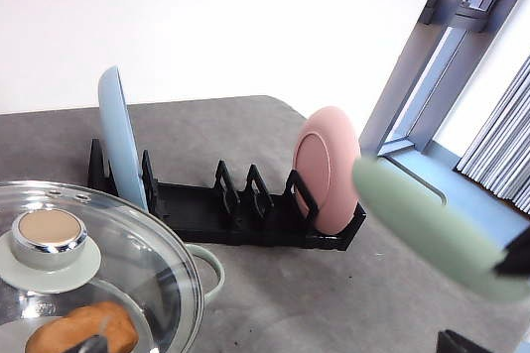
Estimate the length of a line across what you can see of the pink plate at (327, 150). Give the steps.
True size ≈ 19.1 cm
Edges: (322, 232), (329, 106)
Apparent size = sqrt((329 - 322)^2 + (232 - 106)^2) = 126 px
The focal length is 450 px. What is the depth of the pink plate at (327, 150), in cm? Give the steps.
Depth = focal length * true size / apparent size = 450 * 19.1 / 126 = 68.2 cm
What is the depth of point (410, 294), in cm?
73.9
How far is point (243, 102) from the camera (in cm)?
110.9
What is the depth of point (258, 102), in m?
1.140
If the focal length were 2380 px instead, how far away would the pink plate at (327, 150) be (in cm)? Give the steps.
Depth = focal length * true size / apparent size = 2380 * 19.1 / 126 = 360.8 cm
